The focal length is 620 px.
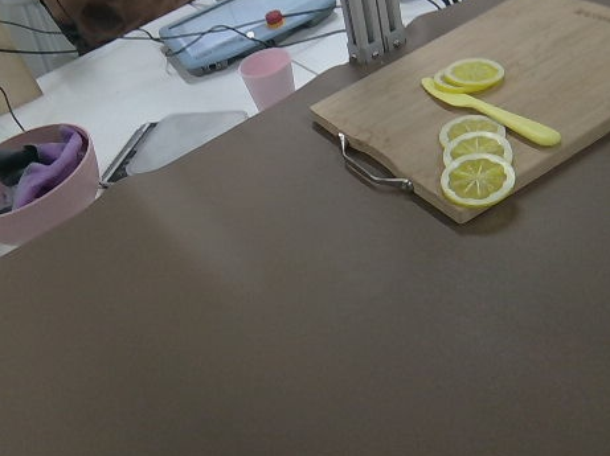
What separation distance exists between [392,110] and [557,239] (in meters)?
0.219

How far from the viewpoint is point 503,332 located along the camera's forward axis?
0.441 m

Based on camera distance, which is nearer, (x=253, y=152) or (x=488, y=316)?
(x=488, y=316)

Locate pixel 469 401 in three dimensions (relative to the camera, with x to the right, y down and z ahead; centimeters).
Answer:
(10.6, 11.2, 41.1)

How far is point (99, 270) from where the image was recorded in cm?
58.3

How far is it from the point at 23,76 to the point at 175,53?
292 mm

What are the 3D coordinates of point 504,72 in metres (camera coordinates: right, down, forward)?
(0.202, -0.158, 0.630)

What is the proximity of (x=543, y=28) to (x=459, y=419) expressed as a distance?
1.521 ft

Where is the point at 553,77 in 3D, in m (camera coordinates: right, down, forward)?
(0.241, -0.147, 0.609)

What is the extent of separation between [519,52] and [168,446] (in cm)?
51.4

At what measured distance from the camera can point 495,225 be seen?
51.2cm

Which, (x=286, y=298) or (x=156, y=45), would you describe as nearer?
(x=286, y=298)

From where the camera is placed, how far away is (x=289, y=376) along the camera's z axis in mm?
454

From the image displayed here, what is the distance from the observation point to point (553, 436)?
38.3 centimetres

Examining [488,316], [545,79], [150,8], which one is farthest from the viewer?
[150,8]

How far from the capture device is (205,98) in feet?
3.246

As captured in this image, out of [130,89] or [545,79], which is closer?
[545,79]

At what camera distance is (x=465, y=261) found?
494 mm

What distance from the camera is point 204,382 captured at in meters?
0.466

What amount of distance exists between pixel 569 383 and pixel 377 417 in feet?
0.402

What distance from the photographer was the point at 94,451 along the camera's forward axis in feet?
1.459

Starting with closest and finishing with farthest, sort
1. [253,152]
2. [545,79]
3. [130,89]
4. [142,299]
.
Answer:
[142,299] → [545,79] → [253,152] → [130,89]

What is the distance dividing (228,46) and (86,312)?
636 mm
